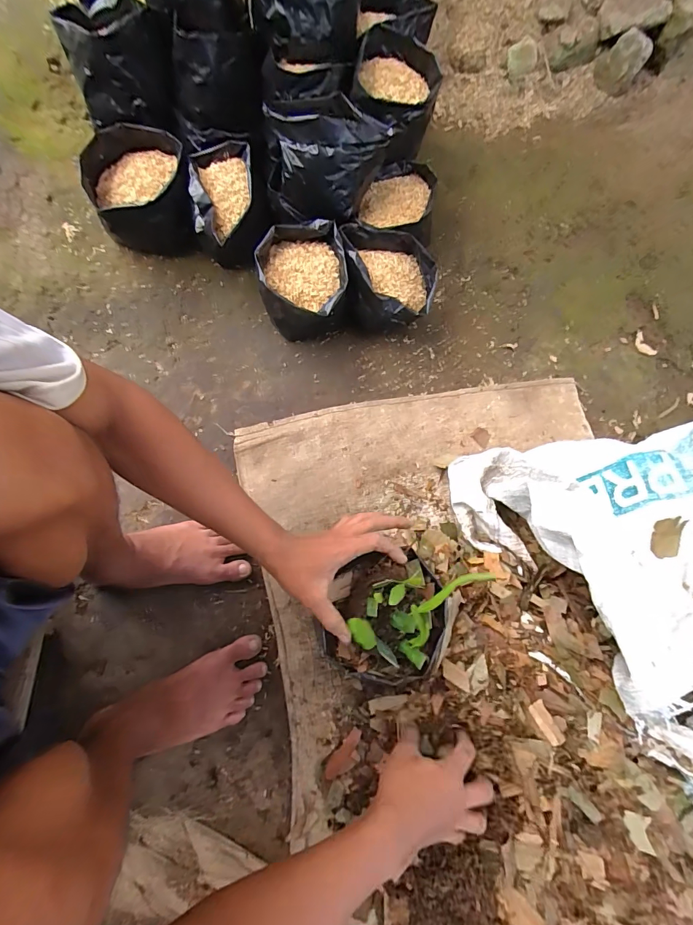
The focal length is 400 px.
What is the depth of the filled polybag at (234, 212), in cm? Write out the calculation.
Edges: (222, 142), (241, 268)
Actual size ~ 23.4 cm
Size in the image = sqrt((241 - 222)**2 + (268 - 142)**2) = 127 px
Depth = focal length * actual size / size in the image = 400 * 23.4 / 127 = 73.7 cm
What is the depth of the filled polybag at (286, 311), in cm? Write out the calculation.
Edges: (300, 224), (300, 342)
Actual size ~ 20.5 cm
Size in the image = 342 - 224 = 118 px
Depth = focal length * actual size / size in the image = 400 * 20.5 / 118 = 69.5 cm
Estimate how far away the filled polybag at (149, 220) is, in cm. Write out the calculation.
Edges: (138, 125), (138, 252)
Actual size ~ 22.9 cm
Size in the image = 252 - 125 = 127 px
Depth = focal length * actual size / size in the image = 400 * 22.9 / 127 = 72.1 cm
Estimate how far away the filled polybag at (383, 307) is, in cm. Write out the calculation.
Edges: (381, 230), (381, 332)
Actual size ~ 18.2 cm
Size in the image = 332 - 230 = 102 px
Depth = focal length * actual size / size in the image = 400 * 18.2 / 102 = 71.4 cm
